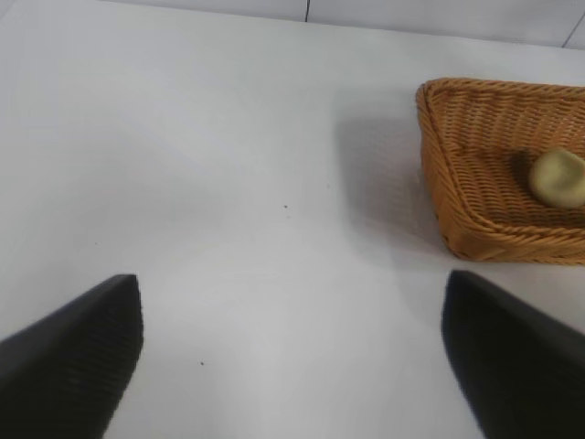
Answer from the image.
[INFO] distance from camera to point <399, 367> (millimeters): 372
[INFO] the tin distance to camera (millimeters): not in frame
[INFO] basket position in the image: <458, 138>
